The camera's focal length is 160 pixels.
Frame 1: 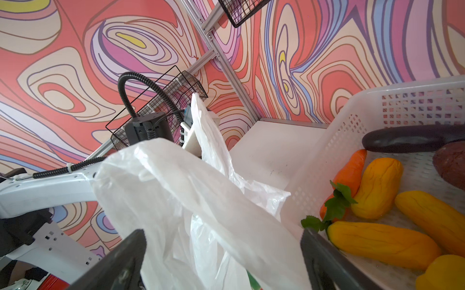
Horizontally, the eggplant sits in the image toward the right.
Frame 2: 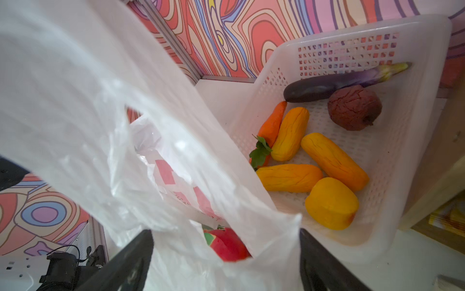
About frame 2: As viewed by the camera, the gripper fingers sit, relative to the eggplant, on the left.
